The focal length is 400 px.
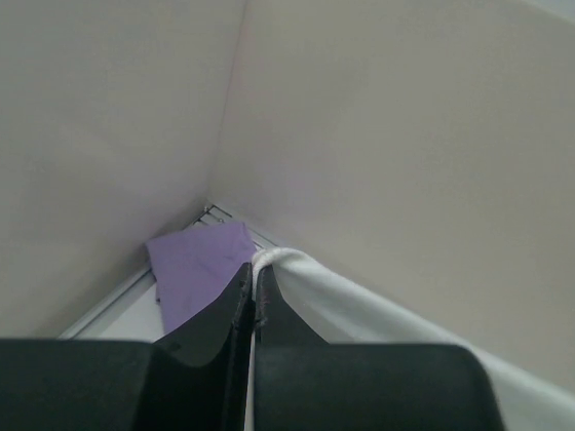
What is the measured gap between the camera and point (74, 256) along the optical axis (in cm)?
55.3

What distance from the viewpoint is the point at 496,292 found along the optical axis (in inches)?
25.59

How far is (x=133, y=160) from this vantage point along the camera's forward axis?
1.834ft

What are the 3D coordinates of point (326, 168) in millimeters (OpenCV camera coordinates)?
(63, -77, 678)

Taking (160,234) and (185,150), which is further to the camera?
(160,234)

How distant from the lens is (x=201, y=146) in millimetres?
715

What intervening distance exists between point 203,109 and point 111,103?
20.9 cm

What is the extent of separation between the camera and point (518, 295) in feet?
2.08

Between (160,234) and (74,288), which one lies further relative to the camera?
(160,234)

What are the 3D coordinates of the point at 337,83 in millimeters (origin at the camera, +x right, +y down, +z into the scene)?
(71, -190, 588)

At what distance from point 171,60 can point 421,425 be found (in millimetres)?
552

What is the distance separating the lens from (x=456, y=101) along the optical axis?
1.720ft

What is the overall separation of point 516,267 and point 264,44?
504 mm

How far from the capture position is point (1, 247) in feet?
1.40

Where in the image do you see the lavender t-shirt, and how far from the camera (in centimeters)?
[195, 268], 70.0 centimeters

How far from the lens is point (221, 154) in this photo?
30.63 inches

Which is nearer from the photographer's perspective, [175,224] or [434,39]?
[434,39]

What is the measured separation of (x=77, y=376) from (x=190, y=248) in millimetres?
714
